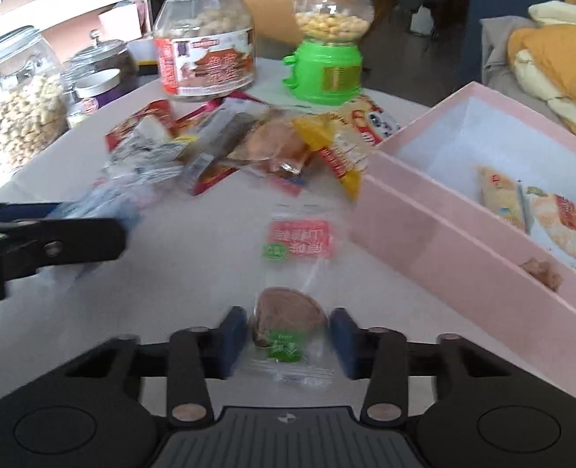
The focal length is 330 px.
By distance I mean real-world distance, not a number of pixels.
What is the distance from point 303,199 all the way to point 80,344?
171 millimetres

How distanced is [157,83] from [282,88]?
0.585ft

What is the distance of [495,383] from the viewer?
5.8cm

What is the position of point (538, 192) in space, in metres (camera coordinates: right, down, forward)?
(0.214, -0.036, 0.222)

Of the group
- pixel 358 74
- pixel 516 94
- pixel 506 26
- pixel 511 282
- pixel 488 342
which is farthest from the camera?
pixel 506 26

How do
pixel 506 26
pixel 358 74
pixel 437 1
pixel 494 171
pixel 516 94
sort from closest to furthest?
pixel 494 171 → pixel 358 74 → pixel 516 94 → pixel 506 26 → pixel 437 1

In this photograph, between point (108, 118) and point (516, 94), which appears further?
point (516, 94)

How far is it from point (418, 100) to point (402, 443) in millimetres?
1849

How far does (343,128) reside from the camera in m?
0.22

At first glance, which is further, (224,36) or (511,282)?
(224,36)

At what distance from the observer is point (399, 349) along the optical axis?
81 mm

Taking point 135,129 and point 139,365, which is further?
point 135,129

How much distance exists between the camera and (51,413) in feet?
0.15

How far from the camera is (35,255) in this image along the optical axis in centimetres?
9.0

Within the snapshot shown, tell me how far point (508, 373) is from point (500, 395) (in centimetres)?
1.4

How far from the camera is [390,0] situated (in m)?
1.05

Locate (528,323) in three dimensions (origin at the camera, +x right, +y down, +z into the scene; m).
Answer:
(0.125, 0.046, 0.134)

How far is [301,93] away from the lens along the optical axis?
346 mm

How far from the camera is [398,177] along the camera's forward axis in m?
0.16

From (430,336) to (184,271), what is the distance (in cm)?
14.3

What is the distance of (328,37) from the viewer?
296mm

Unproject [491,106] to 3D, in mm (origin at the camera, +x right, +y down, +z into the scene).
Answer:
(190, -120, 250)

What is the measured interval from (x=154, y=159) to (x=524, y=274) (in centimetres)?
24.2
